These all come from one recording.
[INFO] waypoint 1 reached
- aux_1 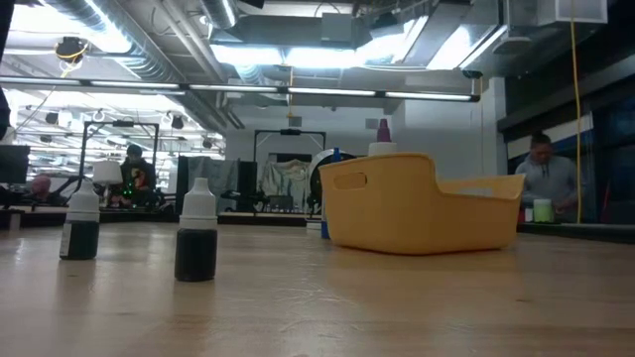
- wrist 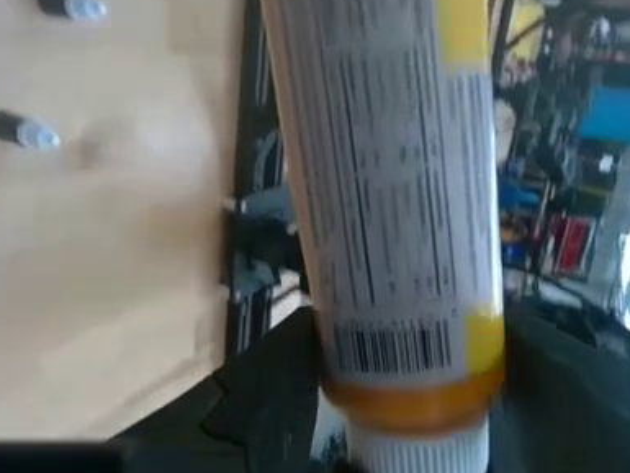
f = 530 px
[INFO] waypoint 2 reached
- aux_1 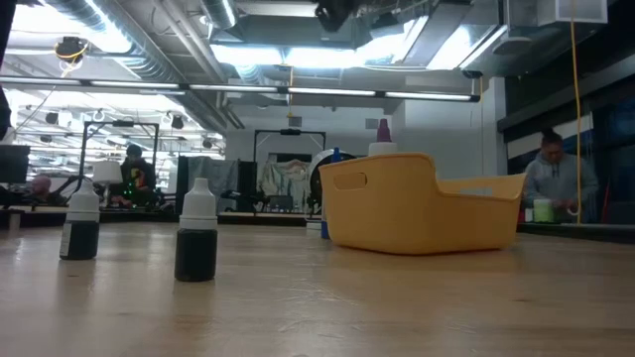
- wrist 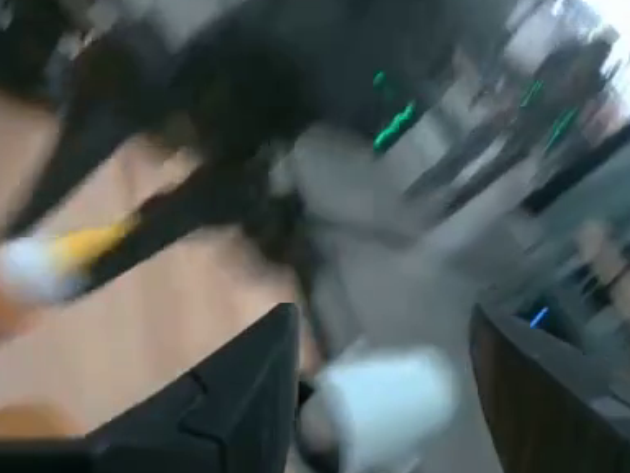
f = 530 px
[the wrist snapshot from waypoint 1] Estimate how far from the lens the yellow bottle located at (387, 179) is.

79 mm

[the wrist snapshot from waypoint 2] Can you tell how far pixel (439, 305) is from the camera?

3020 mm

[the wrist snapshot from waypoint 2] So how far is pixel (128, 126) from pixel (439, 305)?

2956 mm

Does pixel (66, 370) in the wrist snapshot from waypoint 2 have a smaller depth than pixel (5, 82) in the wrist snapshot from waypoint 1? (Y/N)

N

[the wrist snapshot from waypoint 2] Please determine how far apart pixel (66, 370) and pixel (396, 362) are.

310 mm

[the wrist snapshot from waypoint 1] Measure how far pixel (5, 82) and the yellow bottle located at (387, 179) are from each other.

359 mm

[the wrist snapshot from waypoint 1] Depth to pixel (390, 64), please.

76 mm

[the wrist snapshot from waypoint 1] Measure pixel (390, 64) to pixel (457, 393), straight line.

53 mm

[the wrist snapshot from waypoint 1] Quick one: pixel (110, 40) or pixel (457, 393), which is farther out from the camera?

pixel (110, 40)

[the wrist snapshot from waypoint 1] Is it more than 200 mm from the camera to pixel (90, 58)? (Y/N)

Y

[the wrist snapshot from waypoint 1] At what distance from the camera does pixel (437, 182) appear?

79 mm

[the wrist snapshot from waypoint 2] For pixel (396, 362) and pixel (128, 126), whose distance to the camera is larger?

pixel (396, 362)

